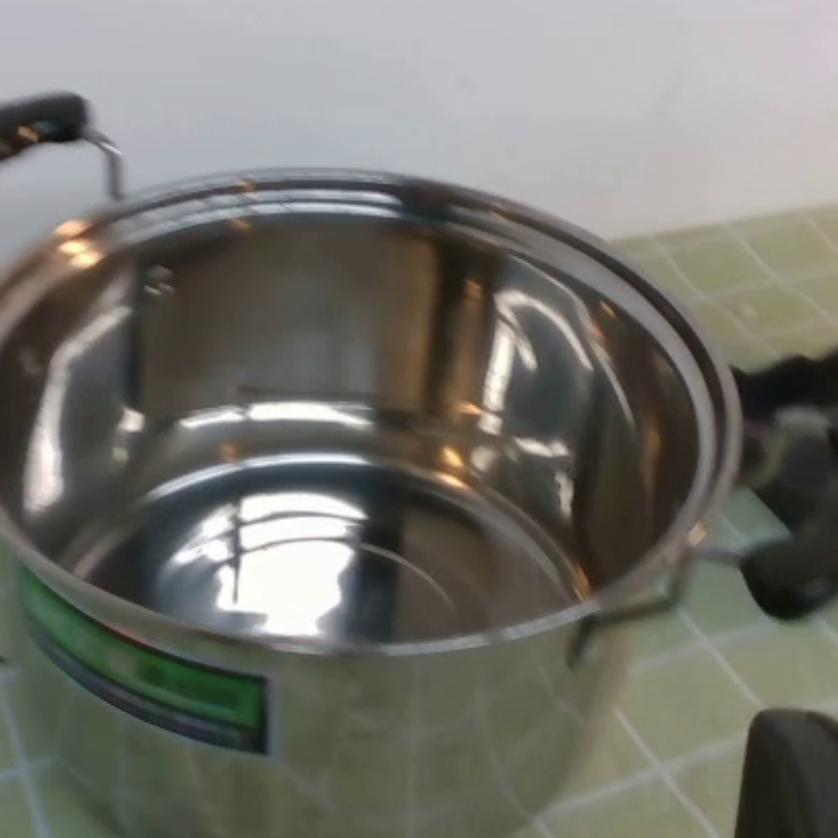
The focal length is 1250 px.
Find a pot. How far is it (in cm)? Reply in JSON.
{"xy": [332, 452], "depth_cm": 51.9}
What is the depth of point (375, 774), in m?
0.344
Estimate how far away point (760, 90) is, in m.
0.650
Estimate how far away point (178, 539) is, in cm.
49.4
